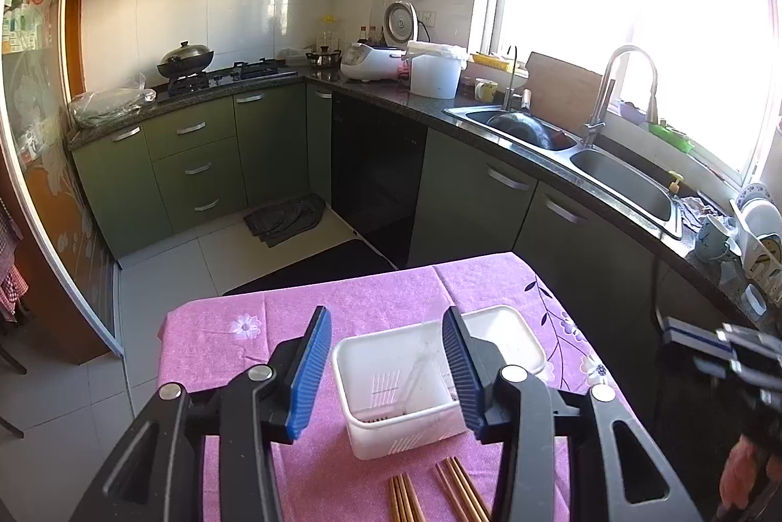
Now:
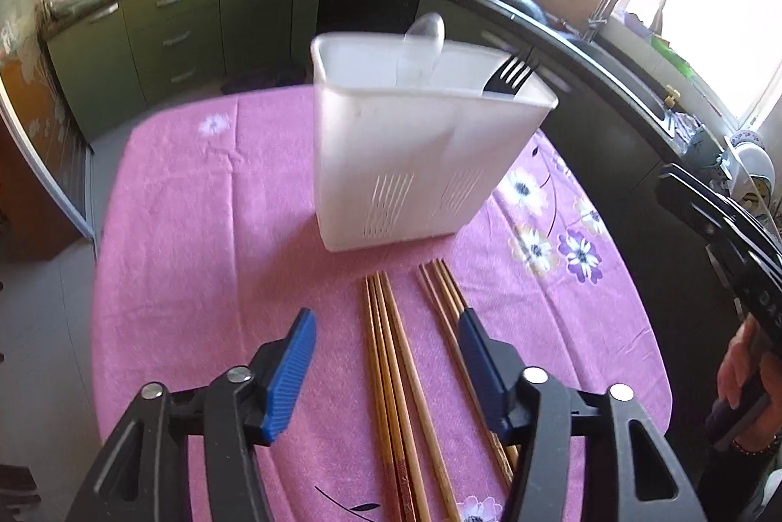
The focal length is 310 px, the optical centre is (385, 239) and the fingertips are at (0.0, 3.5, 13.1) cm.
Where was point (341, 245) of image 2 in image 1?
[370, 455]
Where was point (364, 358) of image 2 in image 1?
out of view
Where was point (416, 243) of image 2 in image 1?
[432, 445]
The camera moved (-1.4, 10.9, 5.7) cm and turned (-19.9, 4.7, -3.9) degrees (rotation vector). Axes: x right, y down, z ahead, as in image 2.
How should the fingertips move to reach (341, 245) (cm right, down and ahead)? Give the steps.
In image 1: (370, 455)
Lens distortion: too large to triangulate
Estimated depth ≈ 24.5 cm
Right of the camera = (x - centre x) × depth / focal length = (341 - 385) × 24.5 / 310 = -3.5 cm
Down from the camera = (y - centre y) × depth / focal length = (245 - 239) × 24.5 / 310 = 0.5 cm
Offset = (right, down, depth) - fingertips = (-3.5, 0.5, 24.5) - (0.0, 3.5, 13.1) = (-3.5, -3.0, 11.4) cm
If I closed now, would that point be between the fingertips? no
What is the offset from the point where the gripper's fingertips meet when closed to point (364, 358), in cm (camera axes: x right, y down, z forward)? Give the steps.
In image 1: out of view, so can't triangulate
Estimated depth ≈ 21.5 cm
Right of the camera ≈ -1.6 cm
Down from the camera ≈ 8.7 cm
Offset = (right, down, depth) - fingertips = (-1.6, 8.7, 21.5) - (0.0, 3.5, 13.1) = (-1.6, 5.2, 8.4) cm
If I closed now, would that point be between the fingertips? no
